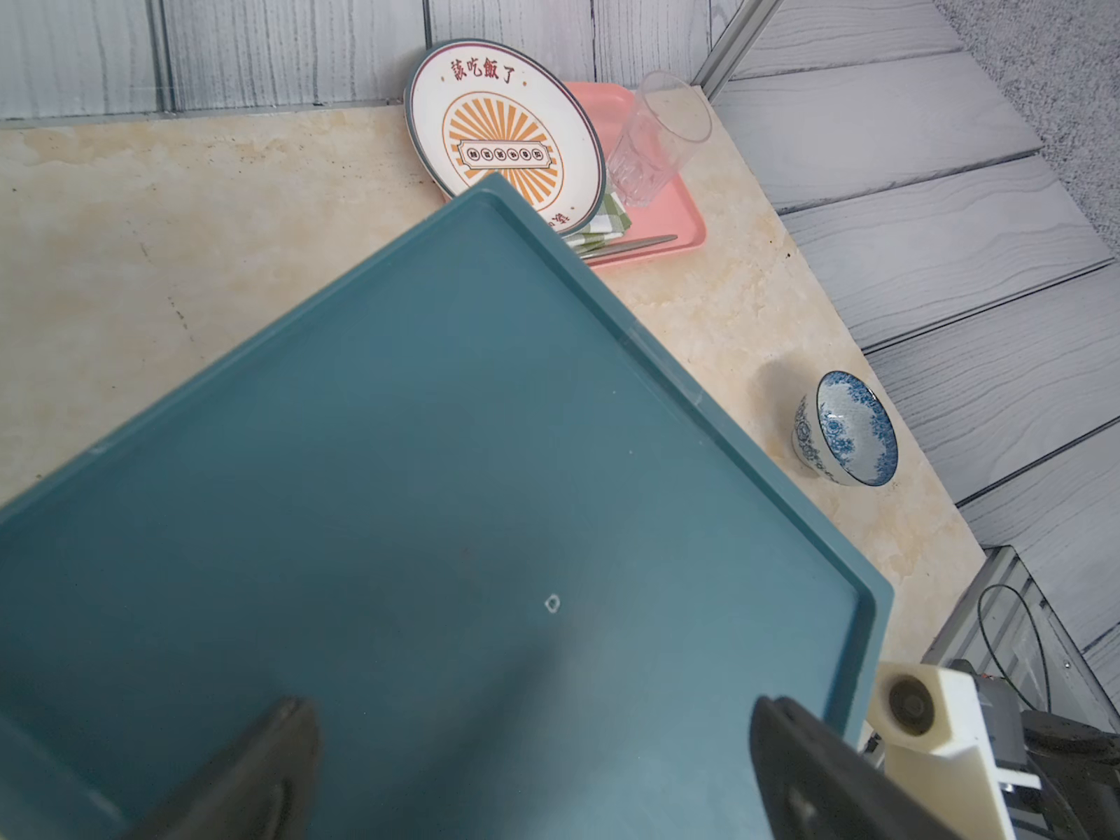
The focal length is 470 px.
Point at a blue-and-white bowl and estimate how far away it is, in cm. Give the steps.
Location: (842, 424)
Edge pixels: (805, 396), (893, 477)
Apparent span = √((893 - 805)² + (477 - 396)²) = 120 px
True span ≈ 12.1 cm
Depth = focal length · true span / apparent span = 470 · 12.1 / 120 = 47.4 cm
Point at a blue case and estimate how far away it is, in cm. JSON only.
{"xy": [445, 520], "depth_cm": 12.3}
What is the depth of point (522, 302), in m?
0.151
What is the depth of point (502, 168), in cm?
43.8
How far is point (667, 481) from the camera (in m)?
0.146
